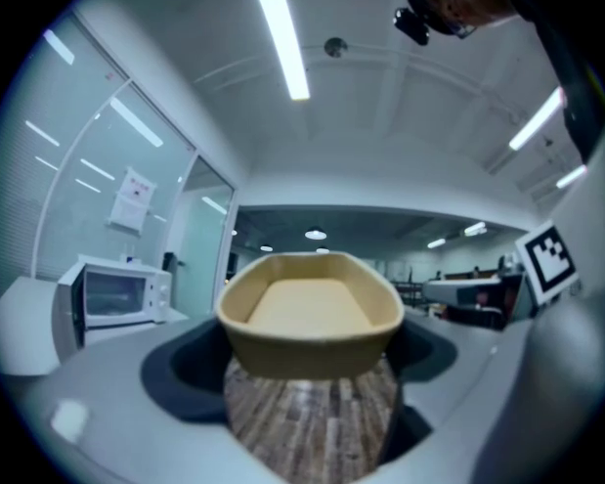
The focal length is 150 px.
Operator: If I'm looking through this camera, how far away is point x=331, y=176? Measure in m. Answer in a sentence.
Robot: Point x=331, y=176 lies at roughly 2.20 m from the camera.
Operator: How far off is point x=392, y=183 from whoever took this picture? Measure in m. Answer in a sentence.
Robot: In this image, the depth of point x=392, y=183 is roughly 2.00 m.
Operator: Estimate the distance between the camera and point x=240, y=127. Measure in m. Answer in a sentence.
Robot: By my estimate, point x=240, y=127 is 2.04 m from the camera.
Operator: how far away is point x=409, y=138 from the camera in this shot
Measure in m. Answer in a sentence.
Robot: By my estimate, point x=409, y=138 is 2.15 m from the camera.
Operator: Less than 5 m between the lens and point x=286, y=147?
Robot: yes
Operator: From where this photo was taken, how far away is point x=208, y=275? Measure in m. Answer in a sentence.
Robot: The z-distance from the camera to point x=208, y=275 is 1.89 m.
